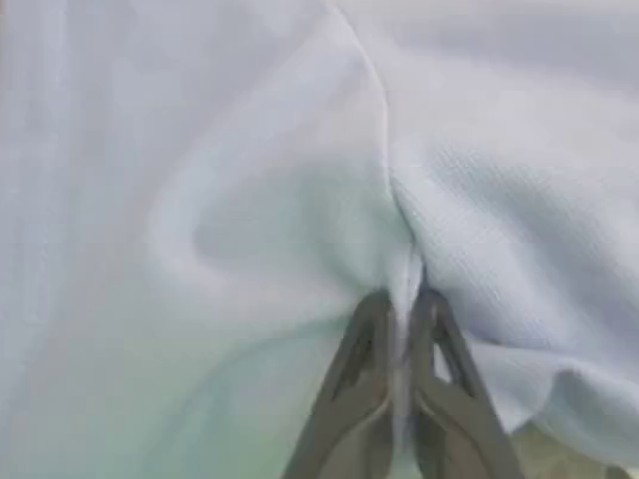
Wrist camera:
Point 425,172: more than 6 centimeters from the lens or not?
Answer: yes
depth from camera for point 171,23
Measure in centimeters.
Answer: about 14.8 centimeters
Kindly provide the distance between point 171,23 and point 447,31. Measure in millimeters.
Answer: about 67 millimeters
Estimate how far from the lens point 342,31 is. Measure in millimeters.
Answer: about 141 millimeters
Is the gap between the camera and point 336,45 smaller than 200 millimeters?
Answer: yes
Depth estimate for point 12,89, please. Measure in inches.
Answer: about 5.6 inches
